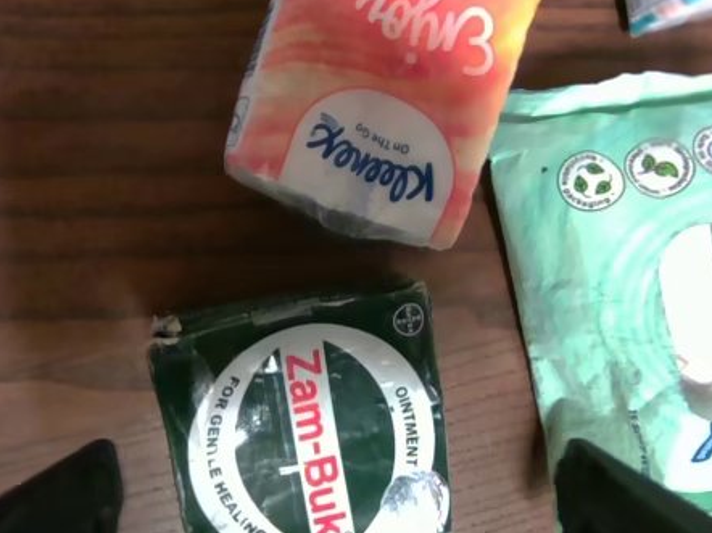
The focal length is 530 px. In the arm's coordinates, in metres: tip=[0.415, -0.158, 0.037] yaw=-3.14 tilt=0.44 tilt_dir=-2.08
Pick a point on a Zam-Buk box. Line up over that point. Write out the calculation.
Zam-Buk box: at (297, 430)
Where the gripper would land: (310, 433)
Error right in the image ≈ -0.003 m
Error up in the image ≈ 0.001 m
Image right, in the arm's axes = (cos(yaw), sin(yaw)) = (cos(-3.14), sin(-3.14)) = (-1.000, -0.002)
Image up, in the arm's axes = (-sin(yaw), cos(yaw)) = (0.002, -1.000)
Move = error right × image right + error up × image up = -0.003 × (-1.000, -0.002) + 0.001 × (0.002, -1.000) = (0.003, -0.001) m
Target = tip + move = (0.415, -0.158) + (0.003, -0.001) = (0.418, -0.159) m
Length of the move = √(0.003² + (-0.001)²) = 0.003 m
Lined up to begin with (within 0.02 m)? 0.003 < 0.02, so yes
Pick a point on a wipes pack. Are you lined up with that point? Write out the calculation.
Wipes pack: at (667, 301)
Where the gripper would land: (310, 433)
Error right in the image ≈ 0.076 m
Error up in the image ≈ 0.030 m
Image right, in the arm's axes = (cos(yaw), sin(yaw)) = (cos(-3.14), sin(-3.14)) = (-1.000, -0.002)
Image up, in the arm's axes = (-sin(yaw), cos(yaw)) = (0.002, -1.000)
Move = error right × image right + error up × image up = 0.076 × (-1.000, -0.002) + 0.030 × (0.002, -1.000) = (-0.076, -0.030) m
Target = tip + move = (0.415, -0.158) + (-0.076, -0.030) = (0.339, -0.188) m
Length of the move = √((-0.076)² + (-0.030)²) = 0.082 m
Lined up (within 0.02 m)? 0.082 ≥ 0.02, so no
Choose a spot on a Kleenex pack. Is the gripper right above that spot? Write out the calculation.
Kleenex pack: at (377, 107)
Where the gripper would land: (310, 433)
Error right in the image ≈ 0.011 m
Error up in the image ≈ 0.068 m
Image right, in the arm's axes = (cos(yaw), sin(yaw)) = (cos(-3.14), sin(-3.14)) = (-1.000, -0.002)
Image up, in the arm's axes = (-sin(yaw), cos(yaw)) = (0.002, -1.000)
Move = error right × image right + error up × image up = 0.011 × (-1.000, -0.002) + 0.068 × (0.002, -1.000) = (-0.011, -0.068) m
Target = tip + move = (0.415, -0.158) + (-0.011, -0.068) = (0.404, -0.226) m
Length of the move = √((-0.011)² + (-0.068)²) = 0.069 m
Lined up (within 0.02 m)? 0.069 ≥ 0.02, so no
